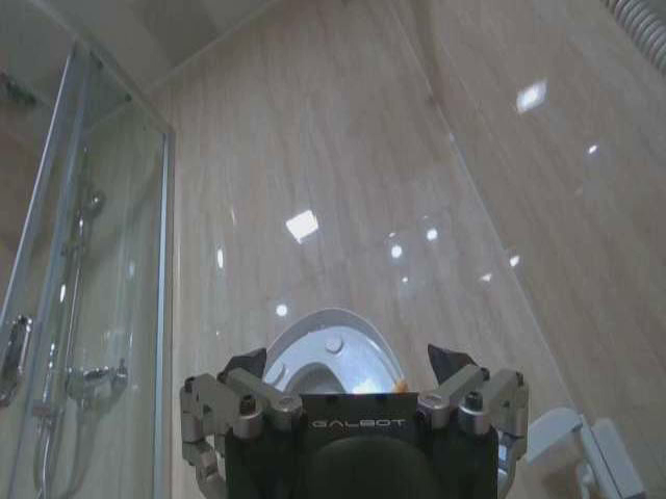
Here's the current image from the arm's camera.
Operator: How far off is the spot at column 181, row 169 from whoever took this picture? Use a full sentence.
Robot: The camera's distance to the spot at column 181, row 169 comes out to 4.8 feet.
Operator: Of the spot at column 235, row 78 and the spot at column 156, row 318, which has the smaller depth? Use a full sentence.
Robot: The nearer to the camera, of the spot at column 235, row 78 and the spot at column 156, row 318, is the spot at column 156, row 318.
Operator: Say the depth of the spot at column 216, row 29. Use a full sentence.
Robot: The spot at column 216, row 29 sits 5.3 feet from the camera.
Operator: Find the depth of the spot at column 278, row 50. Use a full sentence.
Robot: The camera's distance to the spot at column 278, row 50 comes out to 4.9 feet.
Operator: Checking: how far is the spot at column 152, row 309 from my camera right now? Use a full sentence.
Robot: Along the camera's viewing axis, the spot at column 152, row 309 is 3.8 feet out.
